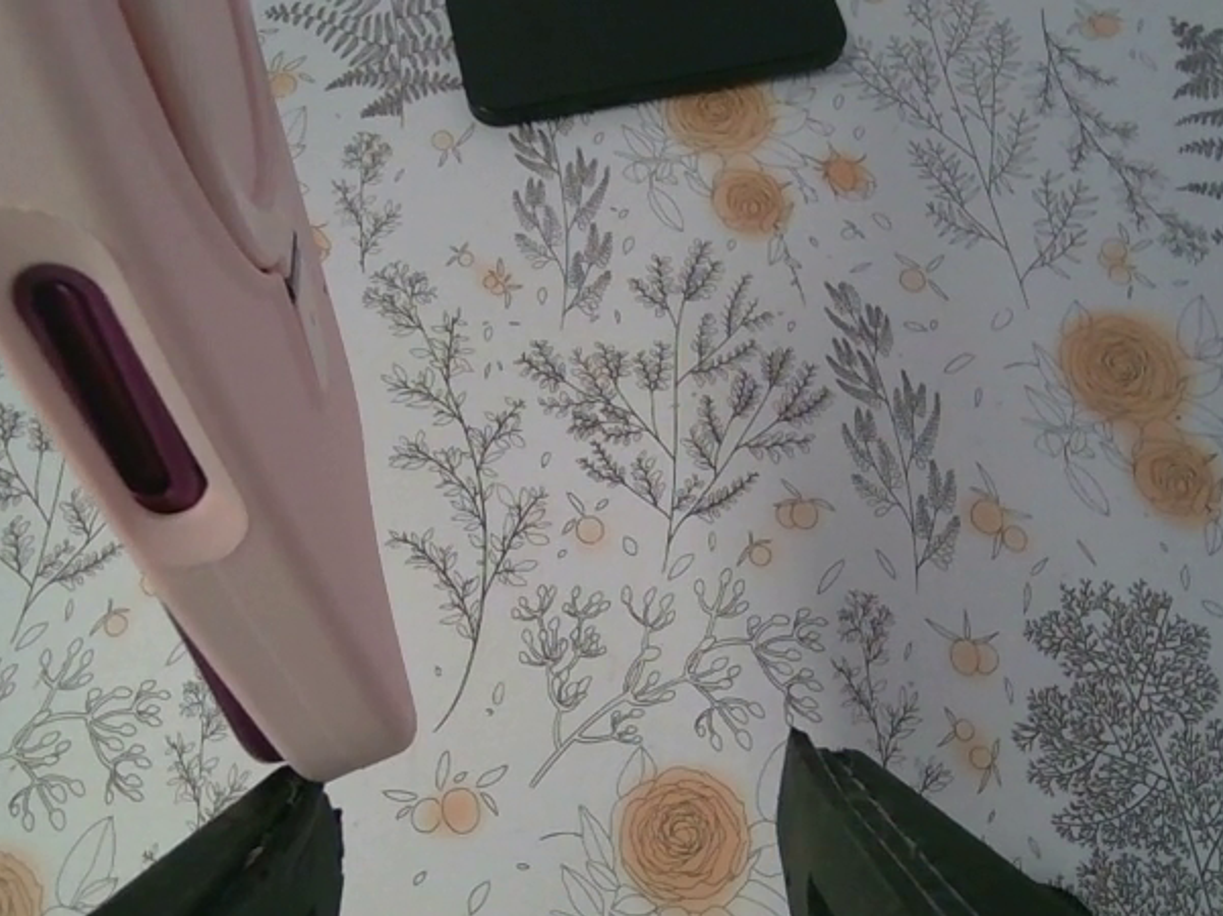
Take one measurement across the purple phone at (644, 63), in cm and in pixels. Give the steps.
True size ≈ 14.2 cm
Opposite edges: (460, 63), (831, 63)
Size in the image = 831 − 460 = 371 px
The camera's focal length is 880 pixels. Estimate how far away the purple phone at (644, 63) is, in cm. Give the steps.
Depth = focal length × true size ÷ size in the image = 880 × 14.2 ÷ 371 = 33.7 cm
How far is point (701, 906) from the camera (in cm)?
24.9
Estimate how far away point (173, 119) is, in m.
0.062
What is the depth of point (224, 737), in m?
0.261
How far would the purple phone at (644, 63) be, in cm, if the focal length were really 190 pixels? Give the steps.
Depth = focal length × true size ÷ size in the image = 190 × 14.2 ÷ 371 = 7.3 cm
